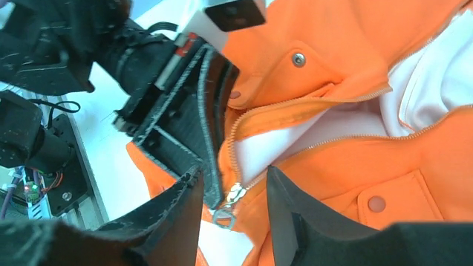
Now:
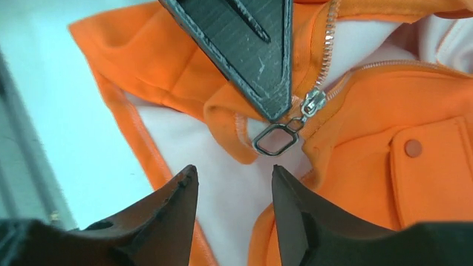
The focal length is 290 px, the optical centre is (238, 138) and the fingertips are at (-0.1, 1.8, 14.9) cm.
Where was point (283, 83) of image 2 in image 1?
[213, 186]
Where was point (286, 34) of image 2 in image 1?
[210, 157]
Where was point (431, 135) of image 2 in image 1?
[391, 190]
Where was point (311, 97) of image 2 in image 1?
[233, 191]
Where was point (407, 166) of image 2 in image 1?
[373, 220]
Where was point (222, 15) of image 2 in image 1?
[177, 153]
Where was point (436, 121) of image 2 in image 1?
[397, 176]
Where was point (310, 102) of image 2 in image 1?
[233, 194]
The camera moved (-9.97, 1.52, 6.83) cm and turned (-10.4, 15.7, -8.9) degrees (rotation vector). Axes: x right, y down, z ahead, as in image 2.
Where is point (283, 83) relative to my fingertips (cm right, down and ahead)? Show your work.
Same point in image 1: (213, 186)
Lens distortion: small
Corrected for the turn = (213, 186) rotated by (10.4, -15.7, 8.9) degrees = (126, 123)
Parallax in x = 126 − 283 = -157 px
Pixels from centre = 126 − 238 = -112 px
Depth = (focal length × move right − pixels from centre × move ahead) ÷ parallax = (290 × (-9.97) − (-112) × 6.83) ÷ (-157) = (-2891.3 − (-764.96)) ÷ (-157) = -2126.34 ÷ (-157) = 13.5 cm
Right of the camera = (x − centre x) × depth ÷ focal length = (283 − 238) × 13.5 ÷ 290 = 2.1 cm
Down from the camera = (y − centre y) × depth ÷ focal length = (83 − 138) × 13.5 ÷ 290 = -2.6 cm
Offset = (right, down, depth) − fingertips = (2.1, -2.6, 13.5) − (-0.1, 1.8, 14.9) = (2.2, -4.4, -1.4) cm
If I closed now, would that point be between the fingertips? no
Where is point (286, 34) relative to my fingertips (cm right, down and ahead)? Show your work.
Same point in image 1: (210, 157)
Lens distortion: small
Corrected for the turn = (210, 157) rotated by (10.4, -15.7, 8.9) degrees = (126, 92)
Parallax in x = 126 − 286 = -160 px
Pixels from centre = 126 − 238 = -112 px
Depth = (focal length × move right − pixels from centre × move ahead) ÷ parallax = (290 × (-9.97) − (-112) × 6.83) ÷ (-160) = (-2891.3 − (-764.96)) ÷ (-160) = -2126.34 ÷ (-160) = 13.3 cm
Right of the camera = (x − centre x) × depth ÷ focal length = (286 − 238) × 13.3 ÷ 290 = 2.2 cm
Down from the camera = (y − centre y) × depth ÷ focal length = (34 − 138) × 13.3 ÷ 290 = -4.8 cm
Offset = (right, down, depth) − fingertips = (2.2, -4.8, 13.3) − (-0.1, 1.8, 14.9) = (2.3, -6.6, -1.6) cm
If I closed now, would that point be between the fingertips? no
